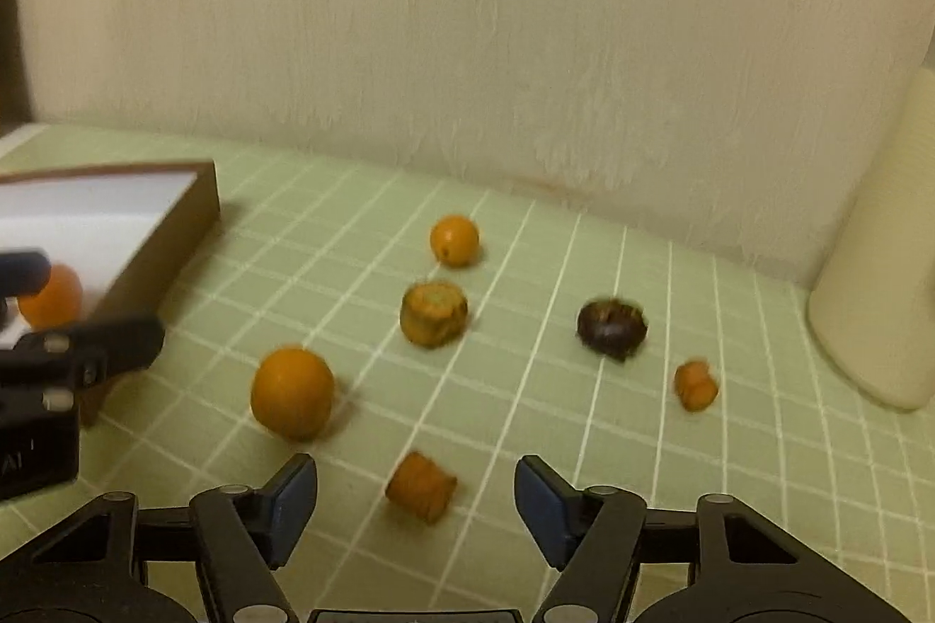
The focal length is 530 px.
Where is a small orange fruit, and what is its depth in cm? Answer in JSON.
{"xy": [453, 240], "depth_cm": 32.2}
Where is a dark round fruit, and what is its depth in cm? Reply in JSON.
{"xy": [611, 326], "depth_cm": 27.3}
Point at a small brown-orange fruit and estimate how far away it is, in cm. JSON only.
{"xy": [697, 387], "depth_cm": 24.6}
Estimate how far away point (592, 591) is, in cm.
6.3
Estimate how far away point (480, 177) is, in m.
0.445
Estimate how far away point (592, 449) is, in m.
0.235
